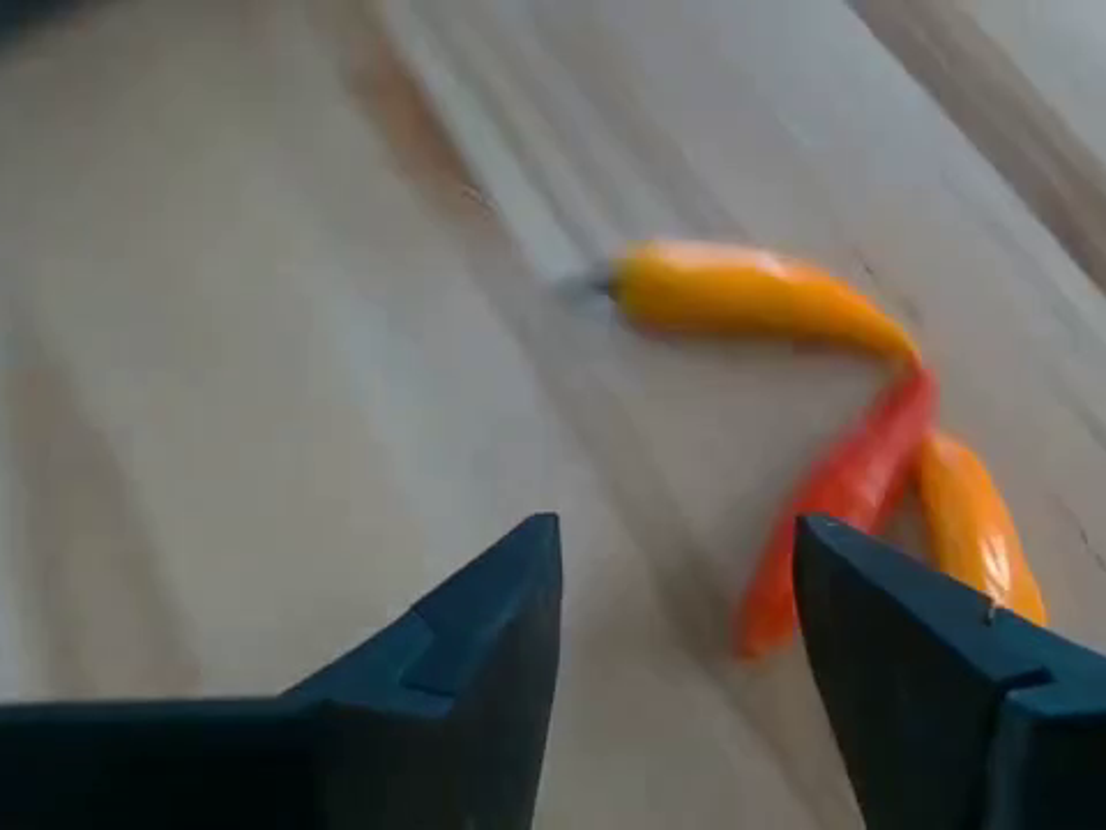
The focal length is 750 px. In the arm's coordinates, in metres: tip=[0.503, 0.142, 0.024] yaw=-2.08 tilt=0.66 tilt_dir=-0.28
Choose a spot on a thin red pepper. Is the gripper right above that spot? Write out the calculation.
Thin red pepper: at (839, 496)
Where the gripper would land: (706, 559)
Error right in the picture ≈ 0.023 m
Error up in the picture ≈ 0.010 m
Picture right, in the arm's axes = (cos(yaw), sin(yaw)) = (cos(-2.08), sin(-2.08)) = (-0.487, -0.873)
Picture up, in the arm's axes = (-sin(yaw), cos(yaw)) = (0.873, -0.487)
Move = error right × picture right + error up × picture up = 0.023 × (-0.487, -0.873) + 0.010 × (0.873, -0.487) = (-0.002, -0.025) m
Target = tip + move = (0.503, 0.142) + (-0.002, -0.025) = (0.501, 0.117) m
Length of the move = √((-0.002)² + (-0.025)²) = 0.025 m
Lined up (within 0.02 m)? 0.025 ≥ 0.02, so no
